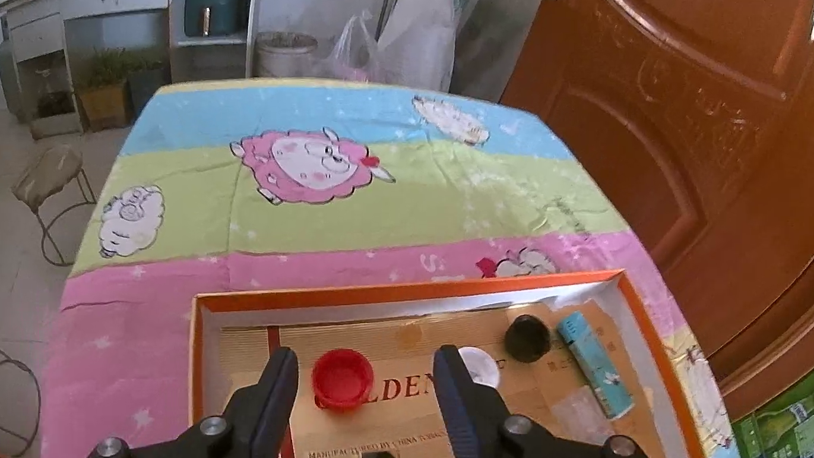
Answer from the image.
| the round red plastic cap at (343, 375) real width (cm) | 3.0 |
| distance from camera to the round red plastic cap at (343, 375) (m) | 0.175 |
